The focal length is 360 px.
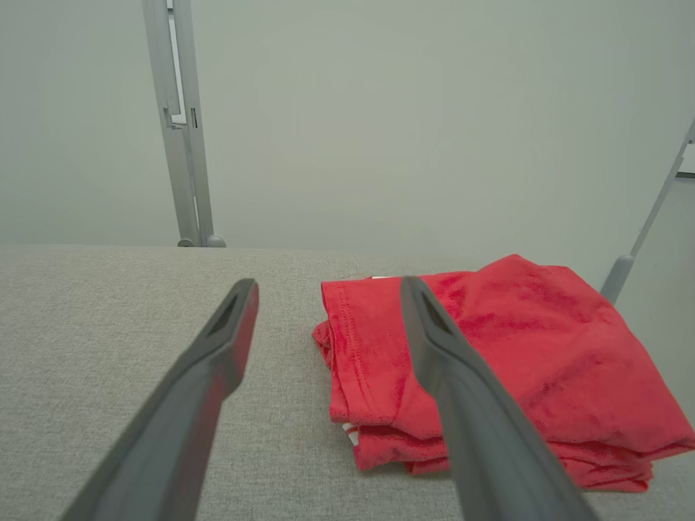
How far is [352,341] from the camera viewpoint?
256mm

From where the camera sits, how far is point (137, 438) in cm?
5.9

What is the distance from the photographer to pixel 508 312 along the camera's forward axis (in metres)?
0.25

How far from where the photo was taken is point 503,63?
2.136ft

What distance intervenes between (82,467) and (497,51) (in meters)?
0.79

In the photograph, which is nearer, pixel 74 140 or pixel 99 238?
pixel 74 140

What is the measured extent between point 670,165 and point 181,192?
100.0cm

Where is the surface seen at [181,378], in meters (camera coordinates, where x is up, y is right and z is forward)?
(-0.025, -0.035, 0.071)

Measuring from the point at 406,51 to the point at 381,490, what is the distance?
661 millimetres

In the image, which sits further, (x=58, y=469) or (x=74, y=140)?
(x=74, y=140)

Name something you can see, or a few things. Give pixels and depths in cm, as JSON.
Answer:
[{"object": "garment", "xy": [525, 346], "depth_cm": 23.9}]

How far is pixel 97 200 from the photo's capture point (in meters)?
0.70

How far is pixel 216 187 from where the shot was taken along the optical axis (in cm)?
72.0

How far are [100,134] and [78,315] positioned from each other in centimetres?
50.0

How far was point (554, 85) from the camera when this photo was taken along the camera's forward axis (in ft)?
2.21

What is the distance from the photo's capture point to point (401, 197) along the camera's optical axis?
0.76 metres

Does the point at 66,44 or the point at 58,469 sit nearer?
the point at 58,469

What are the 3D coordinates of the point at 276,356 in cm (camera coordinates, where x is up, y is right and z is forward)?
(-7.8, -5.7, 28.6)
